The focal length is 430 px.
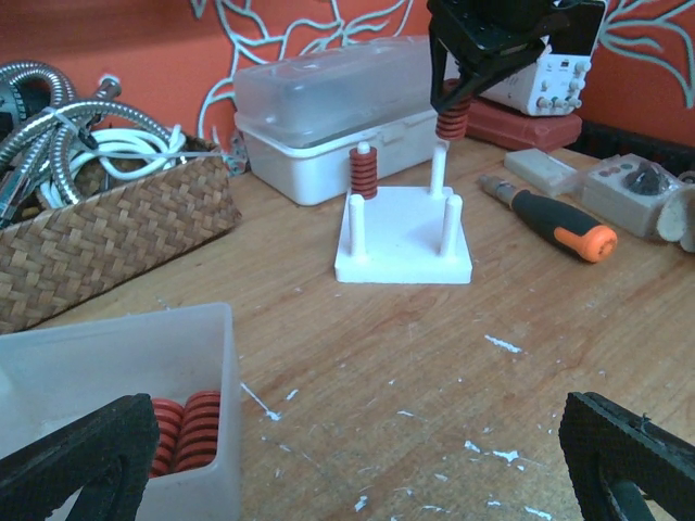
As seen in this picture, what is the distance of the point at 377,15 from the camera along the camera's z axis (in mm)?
637

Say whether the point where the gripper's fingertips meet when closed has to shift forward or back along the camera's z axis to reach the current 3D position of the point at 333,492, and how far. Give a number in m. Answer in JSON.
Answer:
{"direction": "forward", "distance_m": 0.137}

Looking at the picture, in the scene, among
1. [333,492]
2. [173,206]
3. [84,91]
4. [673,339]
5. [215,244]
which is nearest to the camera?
[333,492]

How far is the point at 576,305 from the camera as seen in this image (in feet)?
1.132

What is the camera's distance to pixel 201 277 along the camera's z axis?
0.394m

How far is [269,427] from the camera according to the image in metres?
0.266

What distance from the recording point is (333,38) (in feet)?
2.009

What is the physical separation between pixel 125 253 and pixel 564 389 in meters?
0.363

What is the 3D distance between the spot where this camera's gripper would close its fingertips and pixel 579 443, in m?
0.047

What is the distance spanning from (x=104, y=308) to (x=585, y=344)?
39.2cm

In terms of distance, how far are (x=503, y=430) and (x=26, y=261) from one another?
36.1cm

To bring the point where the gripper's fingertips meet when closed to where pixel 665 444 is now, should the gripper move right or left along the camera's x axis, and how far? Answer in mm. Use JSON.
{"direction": "right", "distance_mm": 48}

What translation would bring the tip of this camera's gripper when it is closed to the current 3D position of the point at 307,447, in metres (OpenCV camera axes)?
(-0.029, 0.076, 0.159)

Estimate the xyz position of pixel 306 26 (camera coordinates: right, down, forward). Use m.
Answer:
(-0.067, -0.331, 0.582)

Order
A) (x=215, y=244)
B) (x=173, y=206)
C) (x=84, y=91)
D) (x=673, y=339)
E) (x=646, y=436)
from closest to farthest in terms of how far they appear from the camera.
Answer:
(x=646, y=436) < (x=673, y=339) < (x=173, y=206) < (x=215, y=244) < (x=84, y=91)

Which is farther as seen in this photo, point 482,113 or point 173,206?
point 482,113

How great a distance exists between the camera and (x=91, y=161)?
39.8 cm

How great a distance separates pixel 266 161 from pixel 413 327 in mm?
286

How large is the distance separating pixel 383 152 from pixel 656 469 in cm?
47.9

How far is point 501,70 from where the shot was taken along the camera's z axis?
1.074ft

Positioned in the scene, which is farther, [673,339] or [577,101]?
[577,101]

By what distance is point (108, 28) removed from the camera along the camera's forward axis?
45.2cm

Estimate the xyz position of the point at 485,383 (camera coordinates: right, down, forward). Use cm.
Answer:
(8.9, 8.0, 28.7)

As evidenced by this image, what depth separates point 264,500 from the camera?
230 mm

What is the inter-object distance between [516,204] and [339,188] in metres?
0.198

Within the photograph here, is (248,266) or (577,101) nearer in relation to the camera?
(248,266)

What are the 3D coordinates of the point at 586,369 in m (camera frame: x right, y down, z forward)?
(0.162, 0.073, 0.293)
